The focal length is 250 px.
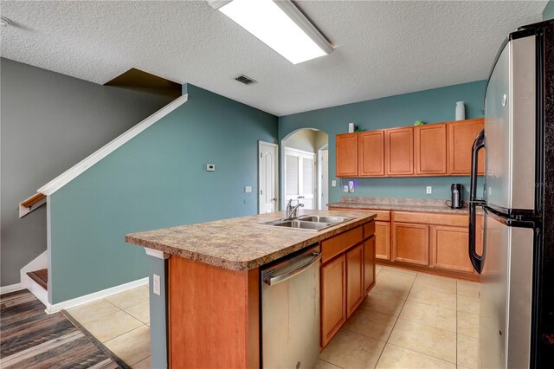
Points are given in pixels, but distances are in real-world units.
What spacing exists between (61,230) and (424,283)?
4.27 meters

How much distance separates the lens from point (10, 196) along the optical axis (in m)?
3.06

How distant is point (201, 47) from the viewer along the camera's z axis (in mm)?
2740

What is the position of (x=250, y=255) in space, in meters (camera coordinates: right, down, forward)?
(-0.12, 0.33, 1.17)

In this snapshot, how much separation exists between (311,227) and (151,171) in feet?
7.93

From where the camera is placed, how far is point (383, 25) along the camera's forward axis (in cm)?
235

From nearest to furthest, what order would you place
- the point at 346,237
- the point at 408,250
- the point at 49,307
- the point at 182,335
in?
the point at 182,335 → the point at 346,237 → the point at 49,307 → the point at 408,250

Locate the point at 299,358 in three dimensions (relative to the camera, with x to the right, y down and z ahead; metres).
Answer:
(0.13, 1.02, 1.48)

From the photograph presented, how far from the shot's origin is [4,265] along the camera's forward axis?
3.02 metres

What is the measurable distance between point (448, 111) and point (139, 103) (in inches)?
197

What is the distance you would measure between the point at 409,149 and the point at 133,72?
454 centimetres

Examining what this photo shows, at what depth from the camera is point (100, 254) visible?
2.95 meters

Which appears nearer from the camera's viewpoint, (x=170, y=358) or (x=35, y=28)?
(x=170, y=358)

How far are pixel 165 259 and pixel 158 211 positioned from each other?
2314 mm

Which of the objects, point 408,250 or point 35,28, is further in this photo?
point 408,250

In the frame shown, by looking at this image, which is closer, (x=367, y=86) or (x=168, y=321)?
(x=168, y=321)

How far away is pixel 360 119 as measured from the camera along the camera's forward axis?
4.69 meters

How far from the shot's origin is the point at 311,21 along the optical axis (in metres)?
2.29

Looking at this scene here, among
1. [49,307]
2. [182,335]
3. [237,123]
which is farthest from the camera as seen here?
[237,123]

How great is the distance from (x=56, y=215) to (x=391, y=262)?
4.33 metres

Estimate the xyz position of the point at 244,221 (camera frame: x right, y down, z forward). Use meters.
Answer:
(-0.29, 0.33, 2.23)

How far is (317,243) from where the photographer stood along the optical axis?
167cm

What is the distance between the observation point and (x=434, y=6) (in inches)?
82.9
